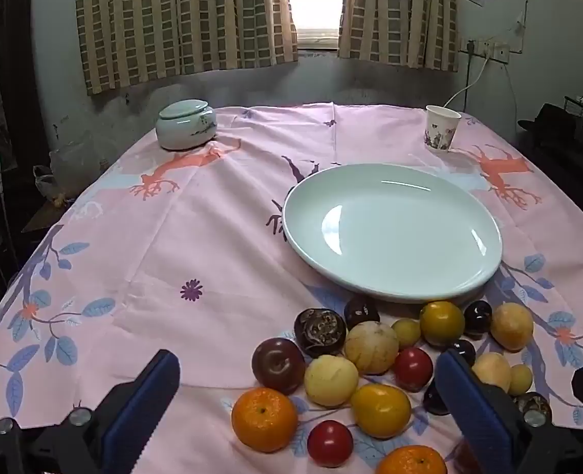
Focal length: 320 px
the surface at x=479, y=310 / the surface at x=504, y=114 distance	1.360 metres
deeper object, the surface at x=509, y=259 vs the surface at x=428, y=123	The surface at x=428, y=123
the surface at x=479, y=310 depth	0.236 metres
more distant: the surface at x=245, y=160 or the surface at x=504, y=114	The surface at x=504, y=114
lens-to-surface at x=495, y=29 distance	0.915 metres
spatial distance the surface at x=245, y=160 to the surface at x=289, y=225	0.258 metres
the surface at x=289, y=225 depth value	0.333 metres
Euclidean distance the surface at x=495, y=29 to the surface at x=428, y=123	0.985 metres
